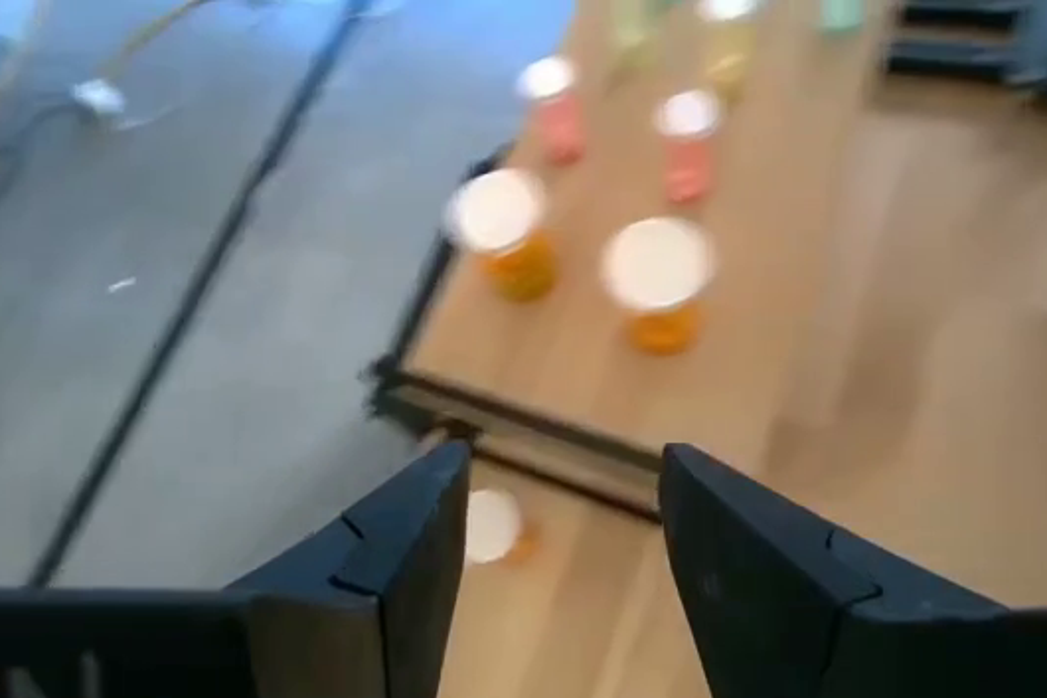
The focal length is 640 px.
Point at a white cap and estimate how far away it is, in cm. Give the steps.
Pixel: (658, 256)
Edge pixels: (603, 263), (714, 263)
Size in the image = 714 - 603 = 111 px
Actual size: about 5.0 cm
Distance from the camera = focal length * actual size / size in the image = 640 * 5.0 / 111 = 28.8 cm
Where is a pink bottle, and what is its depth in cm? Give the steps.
Pixel: (546, 86)
Edge pixels: (544, 59), (560, 163)
Size in the image = sqrt((560 - 544)^2 + (163 - 59)^2) = 105 px
Actual size: about 6.3 cm
Distance from the camera = focal length * actual size / size in the image = 640 * 6.3 / 105 = 38.4 cm
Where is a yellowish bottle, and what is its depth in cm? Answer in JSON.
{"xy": [722, 32], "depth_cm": 35.7}
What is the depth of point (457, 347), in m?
0.37
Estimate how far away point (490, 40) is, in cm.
183.6
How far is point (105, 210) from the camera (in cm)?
195.2
